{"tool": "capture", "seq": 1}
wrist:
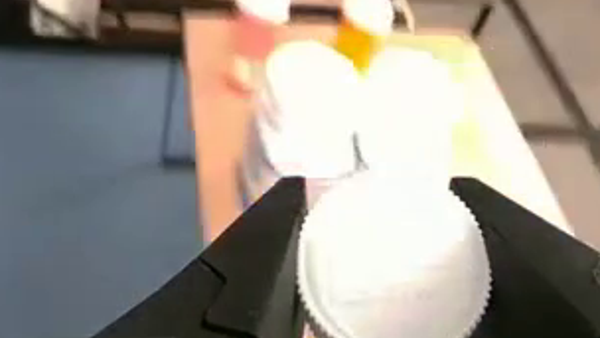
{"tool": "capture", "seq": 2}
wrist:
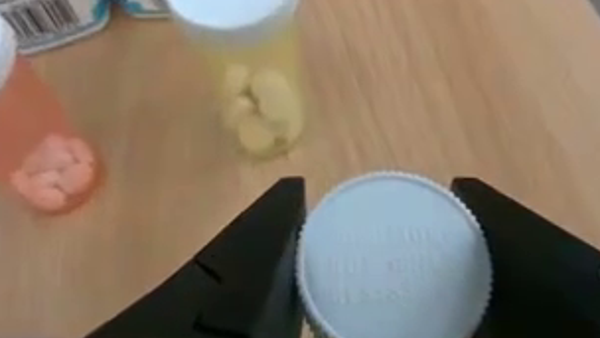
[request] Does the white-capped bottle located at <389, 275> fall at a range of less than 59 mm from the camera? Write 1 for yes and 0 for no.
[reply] 0
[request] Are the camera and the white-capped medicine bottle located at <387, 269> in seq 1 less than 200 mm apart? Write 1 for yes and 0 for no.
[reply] 1
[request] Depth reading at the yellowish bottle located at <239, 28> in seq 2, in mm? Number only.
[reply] 121
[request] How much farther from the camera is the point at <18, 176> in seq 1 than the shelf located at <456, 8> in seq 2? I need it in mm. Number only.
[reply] 274
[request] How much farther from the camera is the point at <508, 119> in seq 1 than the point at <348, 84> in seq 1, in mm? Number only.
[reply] 134
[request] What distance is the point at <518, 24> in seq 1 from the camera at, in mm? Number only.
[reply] 2192
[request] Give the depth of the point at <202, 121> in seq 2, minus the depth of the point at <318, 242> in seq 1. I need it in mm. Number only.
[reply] 92
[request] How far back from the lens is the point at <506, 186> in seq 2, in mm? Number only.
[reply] 164
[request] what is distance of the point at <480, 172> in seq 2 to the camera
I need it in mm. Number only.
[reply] 167
